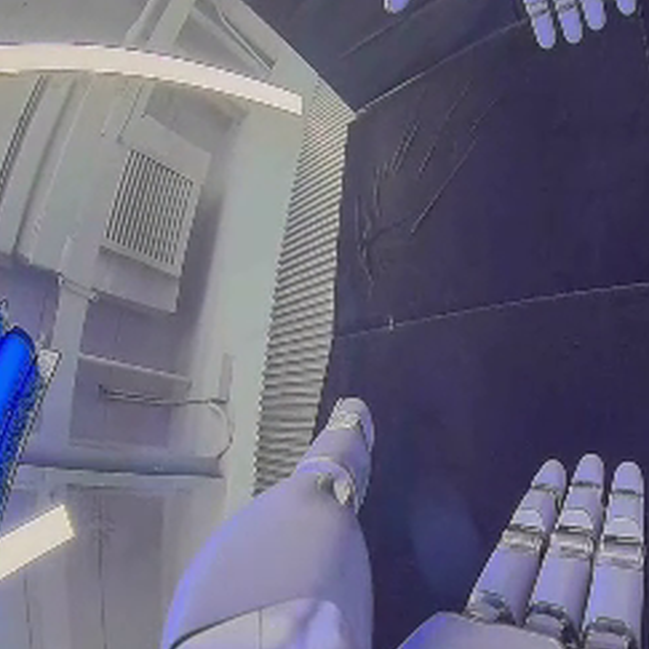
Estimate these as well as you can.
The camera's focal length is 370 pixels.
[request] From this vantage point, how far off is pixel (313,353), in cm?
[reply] Pixel (313,353) has a depth from the camera of 126.9 centimetres.
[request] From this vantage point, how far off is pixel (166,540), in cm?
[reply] Pixel (166,540) has a depth from the camera of 167.8 centimetres.
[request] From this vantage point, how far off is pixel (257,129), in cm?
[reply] Pixel (257,129) has a depth from the camera of 224.4 centimetres.
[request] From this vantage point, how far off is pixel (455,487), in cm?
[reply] Pixel (455,487) has a depth from the camera of 71.4 centimetres.
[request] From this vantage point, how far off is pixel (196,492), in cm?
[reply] Pixel (196,492) has a depth from the camera of 173.8 centimetres.
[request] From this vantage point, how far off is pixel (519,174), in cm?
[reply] Pixel (519,174) has a depth from the camera of 78.0 centimetres.
